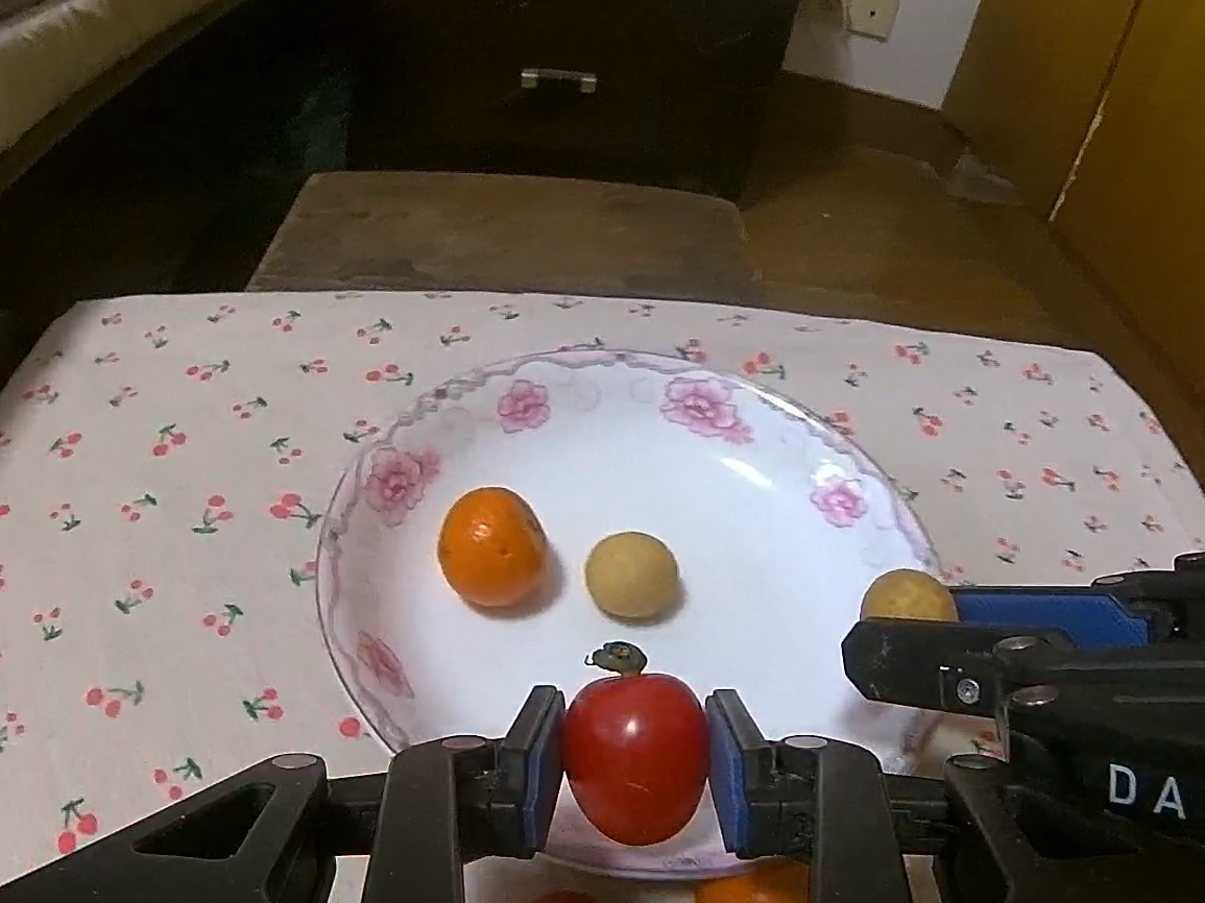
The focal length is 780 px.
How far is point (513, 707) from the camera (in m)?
0.212
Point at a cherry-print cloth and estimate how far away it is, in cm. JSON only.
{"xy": [96, 631], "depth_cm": 20.1}
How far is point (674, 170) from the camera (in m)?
0.975
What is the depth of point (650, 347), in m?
0.331
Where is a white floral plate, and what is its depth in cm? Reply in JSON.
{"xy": [779, 517], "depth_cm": 27.2}
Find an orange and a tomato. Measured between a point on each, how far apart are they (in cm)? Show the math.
Orange: pixel (489, 545), depth ≈ 21.4 cm
Tomato: pixel (634, 734), depth ≈ 13.9 cm
Gap in the image plane ≈ 5.2 cm
Depth gap = 21.4 - 13.9 = 7.5 cm
Distance = sqrt(gap in the image plane^2 + depth gap^2) = sqrt(5.2^2 + 7.5^2) = 9.1 cm
